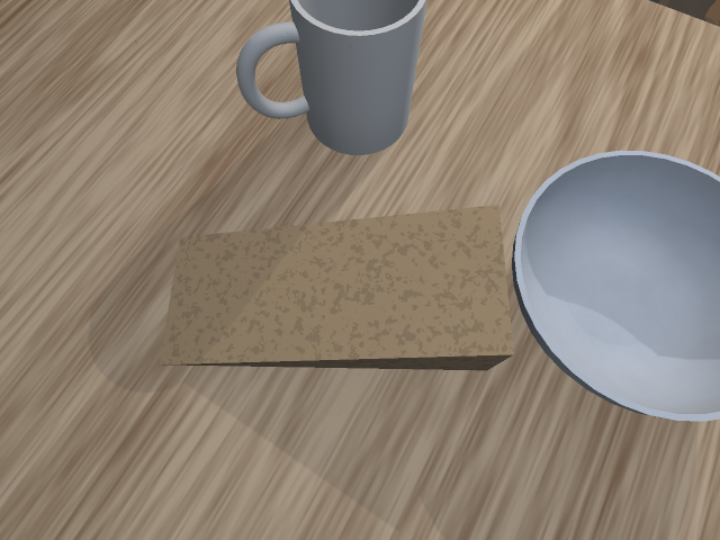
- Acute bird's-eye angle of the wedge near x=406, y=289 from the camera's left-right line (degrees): 1 deg
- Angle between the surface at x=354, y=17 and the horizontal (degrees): 90 deg
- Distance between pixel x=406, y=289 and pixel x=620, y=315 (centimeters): 12.9 cm
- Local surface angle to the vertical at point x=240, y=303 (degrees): 75 deg
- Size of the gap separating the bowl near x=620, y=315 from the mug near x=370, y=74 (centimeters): 9.4 cm
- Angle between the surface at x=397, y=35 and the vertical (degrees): 0 deg
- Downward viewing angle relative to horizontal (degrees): 69 deg
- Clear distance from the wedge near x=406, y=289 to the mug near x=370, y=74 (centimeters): 6.1 cm
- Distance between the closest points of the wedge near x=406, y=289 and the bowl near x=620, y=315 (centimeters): 0.5 cm
